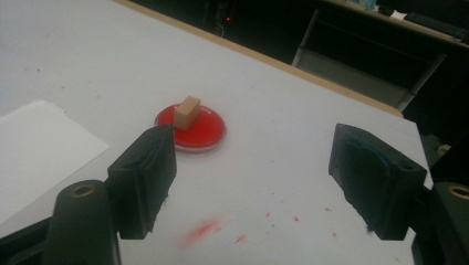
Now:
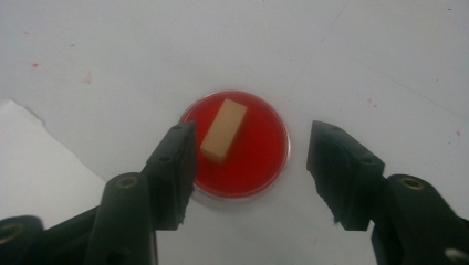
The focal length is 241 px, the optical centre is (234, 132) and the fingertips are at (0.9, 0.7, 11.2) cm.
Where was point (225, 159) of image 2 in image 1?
[188, 128]
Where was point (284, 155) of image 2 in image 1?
[224, 131]
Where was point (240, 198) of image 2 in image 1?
[199, 148]
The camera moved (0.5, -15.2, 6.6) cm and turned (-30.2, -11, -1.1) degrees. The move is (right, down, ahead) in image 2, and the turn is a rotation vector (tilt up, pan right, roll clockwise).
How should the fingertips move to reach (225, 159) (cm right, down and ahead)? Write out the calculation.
Match in image 1: (188, 128)
Lens distortion: small
Corrected for the turn = (188, 128) rotated by (30.2, 11, 1.1) degrees = (234, -13)
Parallax in y = -13 - 159 = -172 px
Pixels from centre = -13 - 132 = -145 px
Depth = (focal length · move down - pixels from centre · move ahead) / parallax = (241 · (-15.2) - (-145) · 6.6) / (-172) = (-3663.2 - (-957)) / (-172) = -2706.2 / (-172) = 15.7 cm
Right of the camera = (x - centre x) · depth / focal length = (225 - 234) · 15.7 / 241 = -0.6 cm
Down from the camera = (y - centre y) · depth / focal length = (159 - 132) · 15.7 / 241 = 1.8 cm
From the fingertips = (right, down, depth) - fingertips = (-0.6, 1.8, 15.7) - (0.9, 0.7, 11.2) = (-1.5, 1.1, 4.5) cm
Between the fingers? no
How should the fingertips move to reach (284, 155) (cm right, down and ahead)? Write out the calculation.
Match in image 1: (224, 131)
Lens distortion: small
Corrected for the turn = (224, 131) rotated by (30.2, 11, 1.1) degrees = (275, -11)
Parallax in y = -11 - 155 = -166 px
Pixels from centre = -11 - 132 = -143 px
Depth = (focal length · move down - pixels from centre · move ahead) / parallax = (241 · (-15.2) - (-143) · 6.6) / (-166) = (-3663.2 - (-943.8)) / (-166) = -2719.4 / (-166) = 16.4 cm
Right of the camera = (x - centre x) · depth / focal length = (284 - 234) · 16.4 / 241 = 3.4 cm
Down from the camera = (y - centre y) · depth / focal length = (155 - 132) · 16.4 / 241 = 1.6 cm
From the fingertips = (right, down, depth) - fingertips = (3.4, 1.6, 16.4) - (0.9, 0.7, 11.2) = (2.5, 0.9, 5.2) cm
Between the fingers? no
